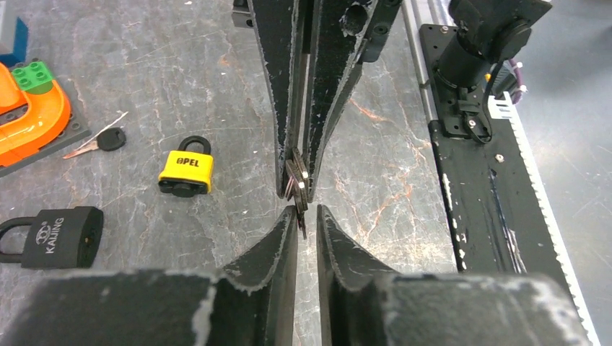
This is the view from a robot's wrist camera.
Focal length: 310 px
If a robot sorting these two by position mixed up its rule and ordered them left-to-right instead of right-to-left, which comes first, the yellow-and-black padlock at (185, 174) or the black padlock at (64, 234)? the black padlock
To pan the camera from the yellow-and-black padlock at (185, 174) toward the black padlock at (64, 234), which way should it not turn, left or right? right
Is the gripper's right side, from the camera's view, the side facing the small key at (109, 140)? no
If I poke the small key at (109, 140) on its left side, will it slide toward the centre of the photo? yes
